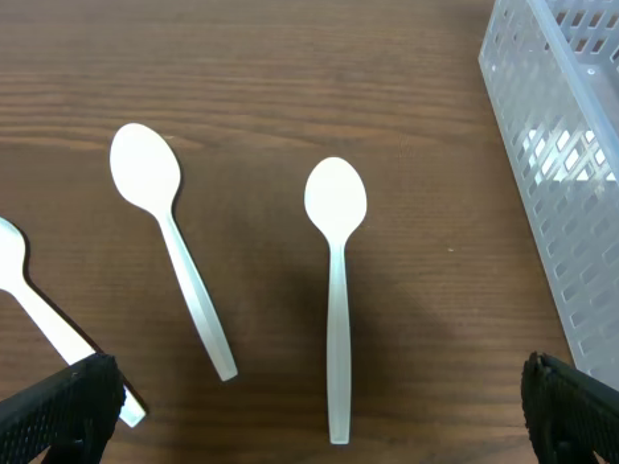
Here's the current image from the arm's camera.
Operator: From the camera's view, if the gripper moved a little rightward, would the space between it and the white utensil located at (144, 165) get larger or smaller?
Robot: larger
Operator: A vertical line starts at the photo's centre and slides sideways. To reach a side edge without ever crossing the white utensil located at (144, 165), which way should it slide, right or left?
Robot: right
